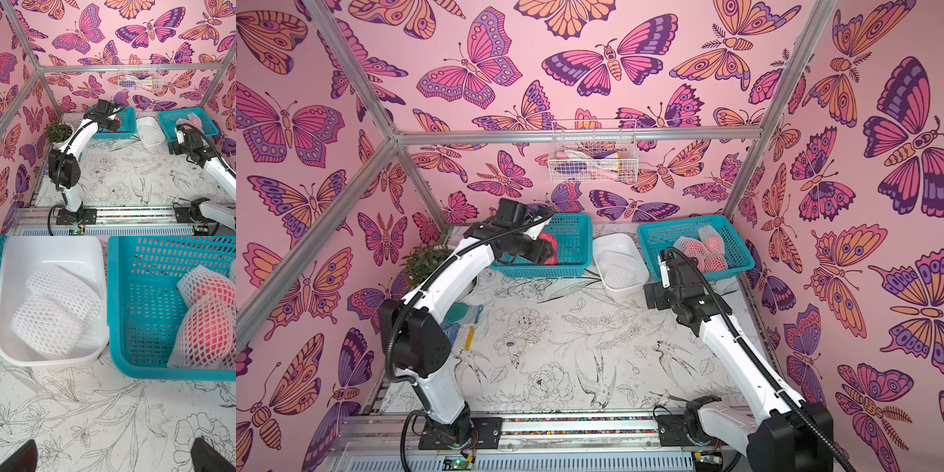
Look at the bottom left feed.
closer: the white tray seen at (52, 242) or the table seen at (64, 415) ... The table
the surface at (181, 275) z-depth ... 0.350 m
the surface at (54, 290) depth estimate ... 0.276 m
